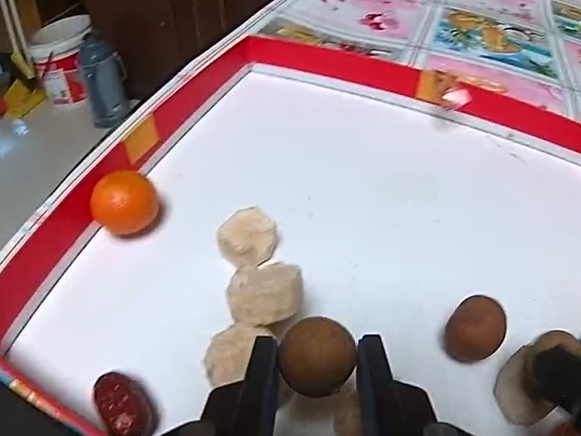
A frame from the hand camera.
Given a 33mm finger opening, is the small round brown fruit located at 316,351 narrow enough?
Yes.
If the small round brown fruit located at 316,351 stays put, which way does the red date go to reach it, right or left?
right
